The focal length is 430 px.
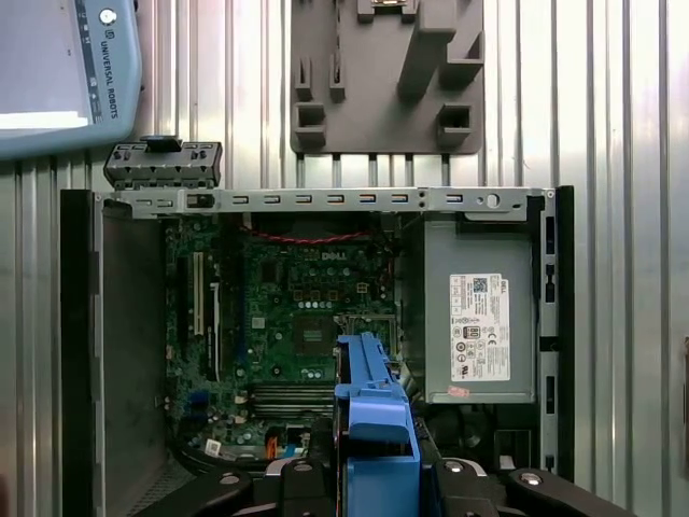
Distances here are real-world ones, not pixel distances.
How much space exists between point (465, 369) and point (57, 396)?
44.8cm

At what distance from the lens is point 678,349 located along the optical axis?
456mm

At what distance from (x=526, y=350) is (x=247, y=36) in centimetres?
42.5

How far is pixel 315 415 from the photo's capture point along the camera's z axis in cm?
44.5

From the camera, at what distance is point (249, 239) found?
0.45 m

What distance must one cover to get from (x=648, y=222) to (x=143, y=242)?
523 millimetres

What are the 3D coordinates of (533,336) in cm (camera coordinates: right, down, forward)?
(13.5, 5.2, 30.3)

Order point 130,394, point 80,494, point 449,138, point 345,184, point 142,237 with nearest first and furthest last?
point 80,494
point 130,394
point 142,237
point 449,138
point 345,184

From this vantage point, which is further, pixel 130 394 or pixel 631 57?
pixel 631 57

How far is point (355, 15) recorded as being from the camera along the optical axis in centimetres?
45.6

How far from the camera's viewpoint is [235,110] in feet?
1.52

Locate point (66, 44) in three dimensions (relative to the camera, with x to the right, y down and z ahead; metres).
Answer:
(-0.291, -0.228, 0.439)

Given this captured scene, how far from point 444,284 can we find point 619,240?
27.5 centimetres

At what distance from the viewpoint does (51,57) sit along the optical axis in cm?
44.1

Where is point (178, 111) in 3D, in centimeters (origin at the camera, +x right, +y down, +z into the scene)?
(-18.3, -16.7, 46.5)

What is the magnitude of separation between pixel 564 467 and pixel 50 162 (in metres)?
0.57

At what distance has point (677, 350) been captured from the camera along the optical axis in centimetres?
45.6

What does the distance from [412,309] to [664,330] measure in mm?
304

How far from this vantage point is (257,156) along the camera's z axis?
46.3cm

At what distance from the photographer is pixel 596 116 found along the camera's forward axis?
45.9 cm

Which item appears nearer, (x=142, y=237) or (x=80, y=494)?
(x=80, y=494)

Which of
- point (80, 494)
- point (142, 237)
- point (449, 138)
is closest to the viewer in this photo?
point (80, 494)

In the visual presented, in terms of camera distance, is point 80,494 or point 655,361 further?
point 655,361
